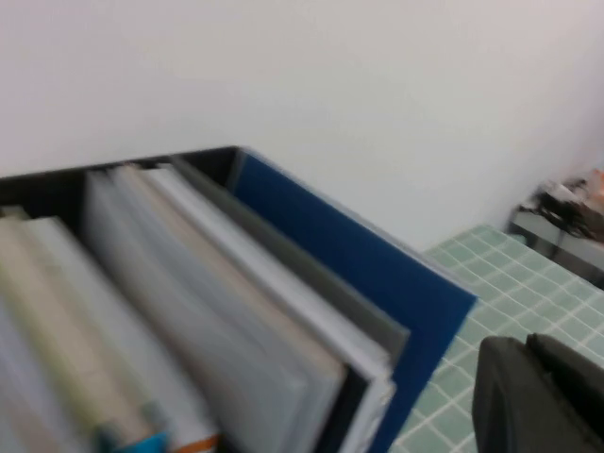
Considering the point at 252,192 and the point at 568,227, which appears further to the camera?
the point at 568,227

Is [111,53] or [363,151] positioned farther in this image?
[363,151]

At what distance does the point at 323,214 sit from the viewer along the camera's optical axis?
402 millimetres

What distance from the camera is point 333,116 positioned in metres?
0.58

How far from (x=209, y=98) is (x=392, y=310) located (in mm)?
222

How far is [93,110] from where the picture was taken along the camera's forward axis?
0.39 metres

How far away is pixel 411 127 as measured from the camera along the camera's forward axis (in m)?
0.69

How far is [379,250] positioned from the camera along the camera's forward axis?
0.38m

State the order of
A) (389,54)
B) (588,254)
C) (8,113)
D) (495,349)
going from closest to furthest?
(495,349)
(8,113)
(389,54)
(588,254)

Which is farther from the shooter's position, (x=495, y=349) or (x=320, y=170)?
(x=320, y=170)

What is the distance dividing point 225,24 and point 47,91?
14.3 centimetres

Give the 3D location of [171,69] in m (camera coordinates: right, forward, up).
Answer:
(-0.097, 0.422, 0.119)

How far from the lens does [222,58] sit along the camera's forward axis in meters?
0.45

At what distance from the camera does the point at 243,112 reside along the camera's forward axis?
49.0 centimetres

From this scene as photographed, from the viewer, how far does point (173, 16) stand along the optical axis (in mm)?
405

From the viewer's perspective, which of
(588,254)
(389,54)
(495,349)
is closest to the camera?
(495,349)

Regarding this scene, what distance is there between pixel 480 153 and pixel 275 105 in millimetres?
452

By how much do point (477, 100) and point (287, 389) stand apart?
612 millimetres

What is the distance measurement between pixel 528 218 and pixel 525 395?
1117 millimetres

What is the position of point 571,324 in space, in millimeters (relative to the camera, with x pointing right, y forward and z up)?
(384, 832, -132)

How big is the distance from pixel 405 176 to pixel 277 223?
0.35m

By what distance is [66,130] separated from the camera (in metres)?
0.38

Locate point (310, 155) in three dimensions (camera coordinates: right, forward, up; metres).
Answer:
(0.006, 0.580, 0.078)
